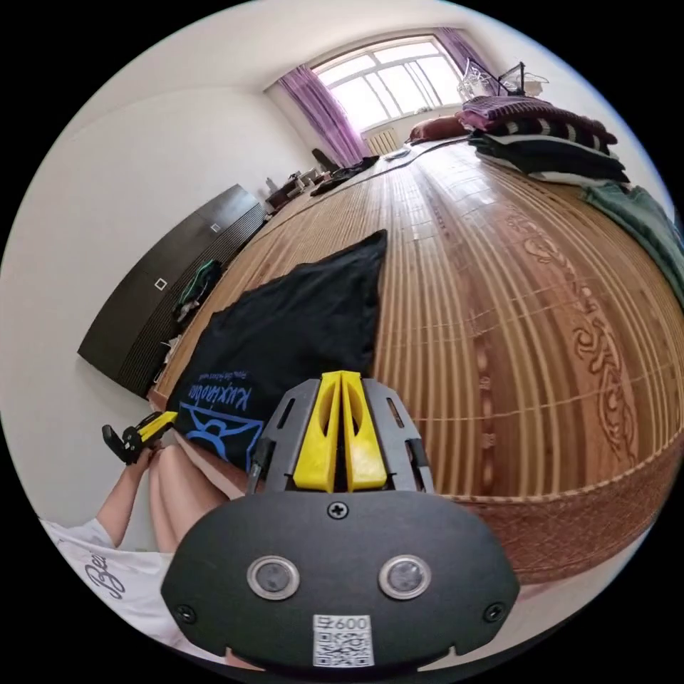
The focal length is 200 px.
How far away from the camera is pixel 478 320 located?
0.213 metres

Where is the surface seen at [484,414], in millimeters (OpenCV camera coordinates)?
(141, 62, 163)

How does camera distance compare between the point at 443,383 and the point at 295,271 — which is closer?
the point at 443,383

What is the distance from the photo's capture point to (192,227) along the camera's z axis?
5.072 ft

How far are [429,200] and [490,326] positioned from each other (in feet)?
1.498

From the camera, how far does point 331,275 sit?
0.442m

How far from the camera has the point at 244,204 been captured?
2.068 m

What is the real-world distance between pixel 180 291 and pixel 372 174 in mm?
1863

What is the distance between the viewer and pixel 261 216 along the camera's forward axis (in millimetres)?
2281

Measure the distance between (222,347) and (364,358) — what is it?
0.501 meters

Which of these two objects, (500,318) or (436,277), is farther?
(436,277)

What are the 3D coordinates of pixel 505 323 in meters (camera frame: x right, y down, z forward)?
(0.184, -0.031, 0.180)

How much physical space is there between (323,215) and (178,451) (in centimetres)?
109.2

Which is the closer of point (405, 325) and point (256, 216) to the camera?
point (405, 325)

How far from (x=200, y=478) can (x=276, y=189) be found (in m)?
3.508

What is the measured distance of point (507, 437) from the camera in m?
0.134

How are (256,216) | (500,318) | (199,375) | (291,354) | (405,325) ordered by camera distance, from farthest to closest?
(256,216) → (199,375) → (291,354) → (405,325) → (500,318)

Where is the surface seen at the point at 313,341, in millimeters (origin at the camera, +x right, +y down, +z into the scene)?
(-49, -17, 349)

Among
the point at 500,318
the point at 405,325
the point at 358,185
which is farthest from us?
the point at 358,185

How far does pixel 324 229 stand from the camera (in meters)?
0.681

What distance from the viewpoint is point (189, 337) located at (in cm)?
94.3

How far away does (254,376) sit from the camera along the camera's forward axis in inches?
15.50

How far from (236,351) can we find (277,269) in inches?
14.16
